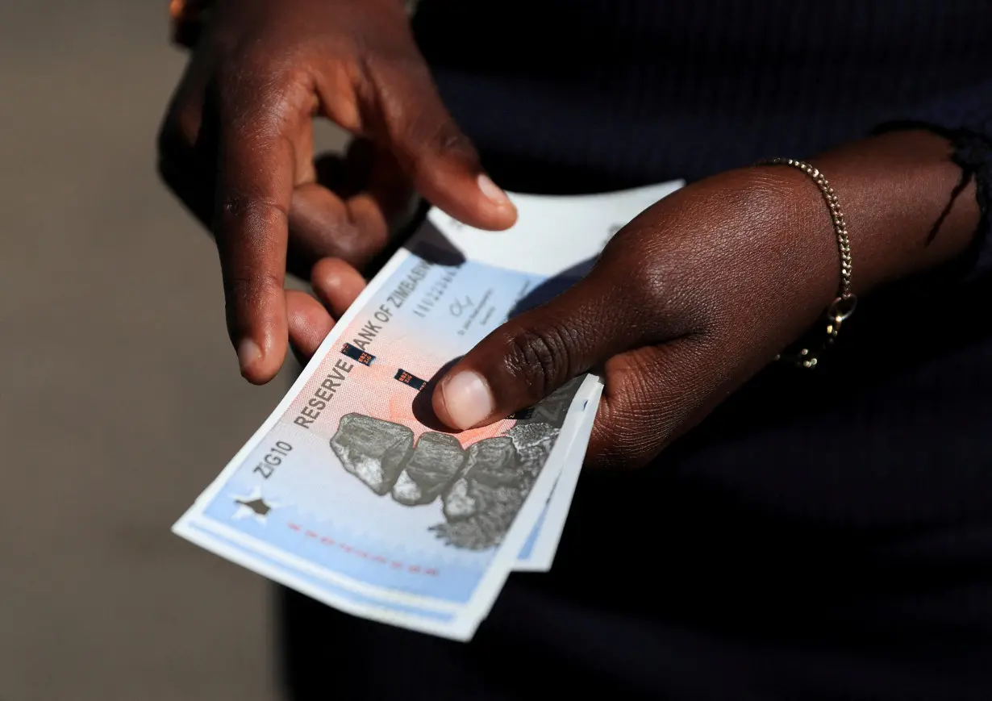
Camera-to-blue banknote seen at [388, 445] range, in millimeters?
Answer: 311
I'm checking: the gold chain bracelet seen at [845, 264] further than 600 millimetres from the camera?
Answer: No.
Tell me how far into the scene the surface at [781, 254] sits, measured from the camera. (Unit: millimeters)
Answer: 325
